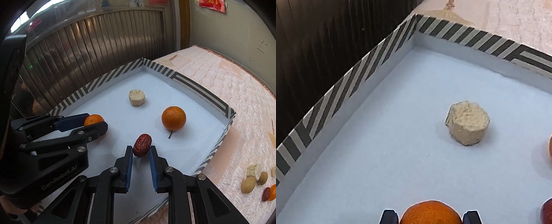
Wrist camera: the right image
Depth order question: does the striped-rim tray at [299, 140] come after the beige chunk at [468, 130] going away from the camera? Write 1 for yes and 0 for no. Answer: 0
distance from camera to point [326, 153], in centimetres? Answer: 16.4 centimetres
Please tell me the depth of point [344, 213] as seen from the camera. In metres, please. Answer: 0.137 metres
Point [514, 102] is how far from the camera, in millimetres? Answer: 199 millimetres
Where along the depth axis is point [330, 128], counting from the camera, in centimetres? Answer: 16.6 centimetres
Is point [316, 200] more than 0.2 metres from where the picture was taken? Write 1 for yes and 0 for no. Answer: 0
